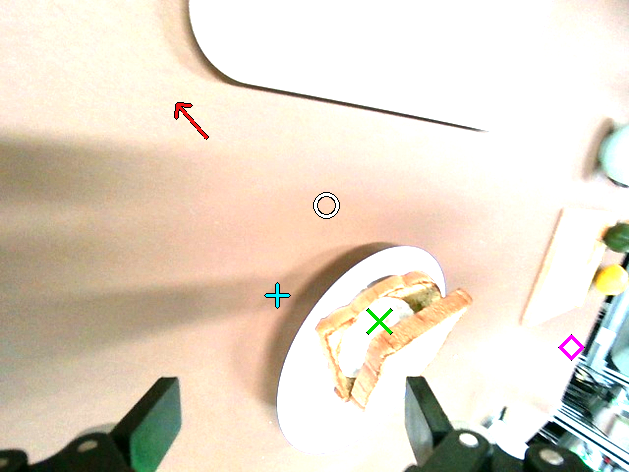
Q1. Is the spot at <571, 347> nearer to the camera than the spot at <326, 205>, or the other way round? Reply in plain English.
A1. The spot at <326, 205> is the nearer one.

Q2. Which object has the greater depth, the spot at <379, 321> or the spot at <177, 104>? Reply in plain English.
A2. The spot at <379, 321> sits farther back.

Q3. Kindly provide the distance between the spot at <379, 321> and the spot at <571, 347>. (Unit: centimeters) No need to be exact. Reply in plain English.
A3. It comes to 100 cm.

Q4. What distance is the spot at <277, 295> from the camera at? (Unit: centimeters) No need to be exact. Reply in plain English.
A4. It's 31 cm away.

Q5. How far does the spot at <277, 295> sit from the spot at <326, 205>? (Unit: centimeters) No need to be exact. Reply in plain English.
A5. Just about 8 cm.

